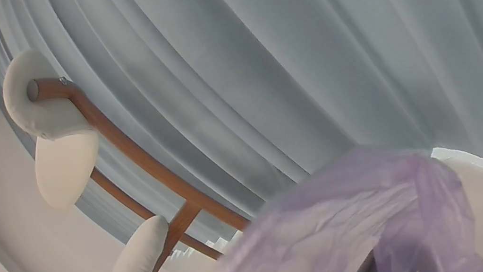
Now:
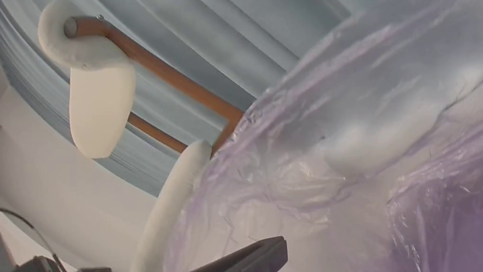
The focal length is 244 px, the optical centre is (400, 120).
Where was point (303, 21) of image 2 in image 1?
[268, 101]
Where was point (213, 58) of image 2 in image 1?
[179, 122]
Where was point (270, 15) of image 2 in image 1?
[234, 92]
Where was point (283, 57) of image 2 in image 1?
[246, 133]
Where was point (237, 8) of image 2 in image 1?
[201, 82]
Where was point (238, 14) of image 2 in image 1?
[201, 88]
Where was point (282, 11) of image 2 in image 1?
[246, 89]
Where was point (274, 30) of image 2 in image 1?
[236, 108]
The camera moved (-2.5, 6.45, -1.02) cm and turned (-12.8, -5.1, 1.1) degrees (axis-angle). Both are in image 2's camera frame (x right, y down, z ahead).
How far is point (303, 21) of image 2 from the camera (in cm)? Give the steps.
In image 1: (268, 101)
Lens distortion: too large to triangulate
Estimated depth ≈ 44.2 cm
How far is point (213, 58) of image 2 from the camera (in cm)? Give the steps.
In image 1: (179, 122)
Lens distortion: too large to triangulate
Estimated depth ≈ 53.2 cm
